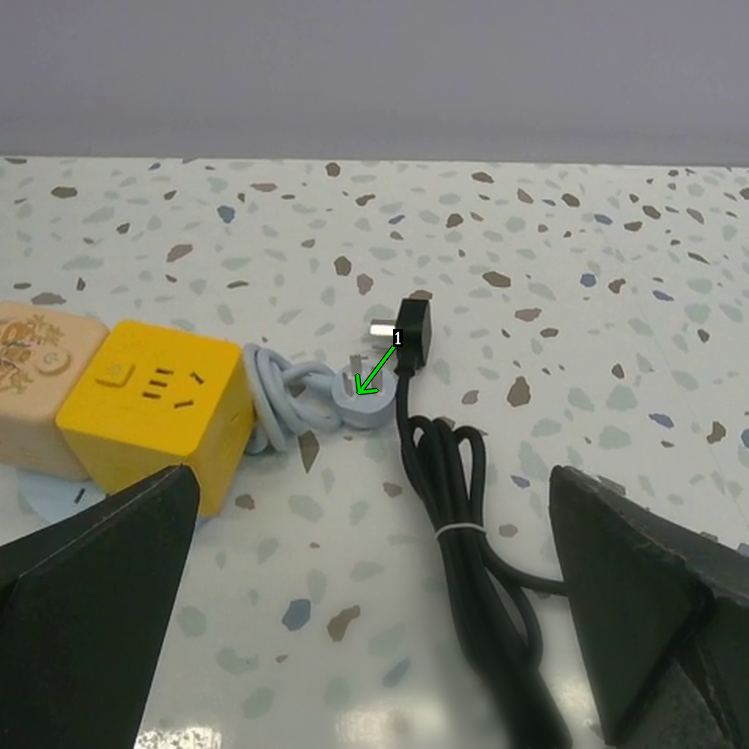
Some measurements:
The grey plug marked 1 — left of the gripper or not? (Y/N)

Y.

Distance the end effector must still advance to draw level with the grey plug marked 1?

5.5 inches.

